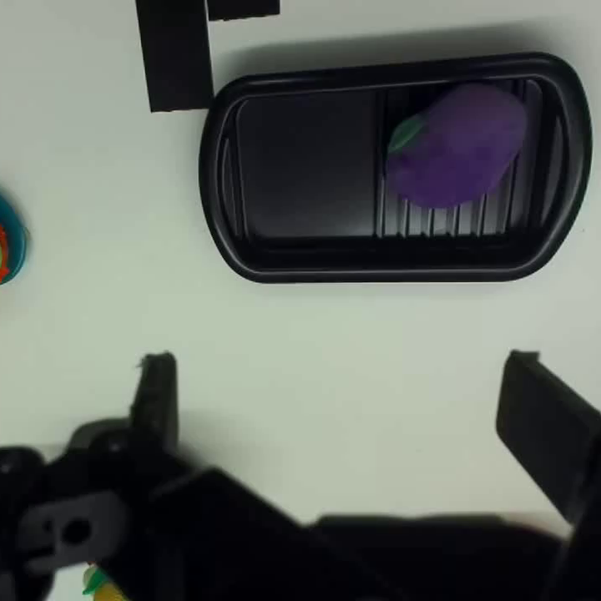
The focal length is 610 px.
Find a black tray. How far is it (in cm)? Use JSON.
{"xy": [305, 222], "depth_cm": 48.4}
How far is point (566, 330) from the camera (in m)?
0.487
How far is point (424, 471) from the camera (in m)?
0.572
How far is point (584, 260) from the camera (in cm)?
45.9
